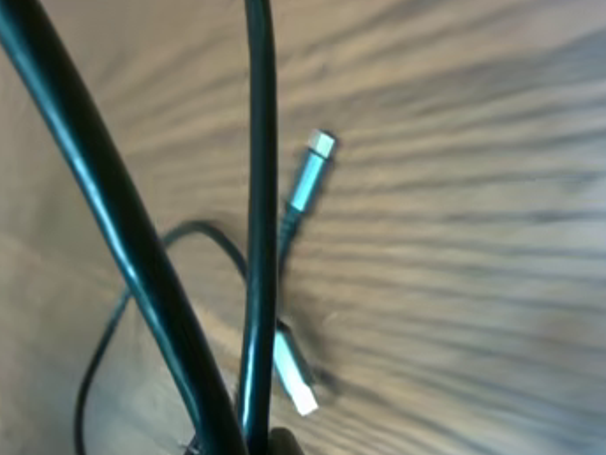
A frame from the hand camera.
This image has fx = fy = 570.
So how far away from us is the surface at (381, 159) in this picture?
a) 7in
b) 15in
a
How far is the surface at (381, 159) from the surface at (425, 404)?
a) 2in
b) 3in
b
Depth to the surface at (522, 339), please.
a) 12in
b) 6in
b
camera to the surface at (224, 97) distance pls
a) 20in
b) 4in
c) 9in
c
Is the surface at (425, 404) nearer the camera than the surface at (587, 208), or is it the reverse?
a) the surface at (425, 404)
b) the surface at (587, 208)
b
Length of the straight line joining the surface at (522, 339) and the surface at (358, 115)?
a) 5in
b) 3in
b
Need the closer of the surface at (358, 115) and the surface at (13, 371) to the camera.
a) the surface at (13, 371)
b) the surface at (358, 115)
b
